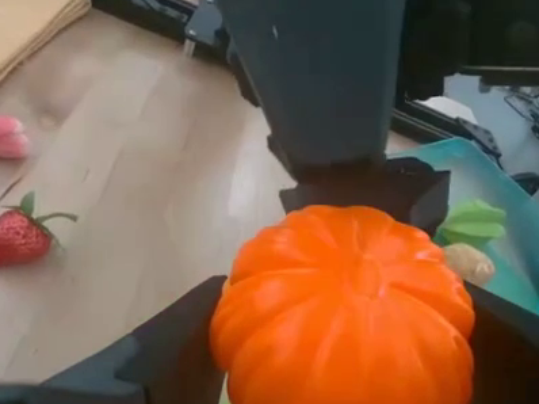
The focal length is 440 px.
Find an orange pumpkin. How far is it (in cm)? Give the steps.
Pixel: (344, 332)
Edges: (210, 333), (468, 339)
Size in the image = √((468 - 210)² + (339 - 333)²) = 258 px
True size ≈ 4.8 cm
Depth = focal length × true size / size in the image = 440 × 4.8 / 258 = 8.2 cm
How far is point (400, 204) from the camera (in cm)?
14.2
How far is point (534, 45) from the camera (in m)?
0.150
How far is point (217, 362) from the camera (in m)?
0.085
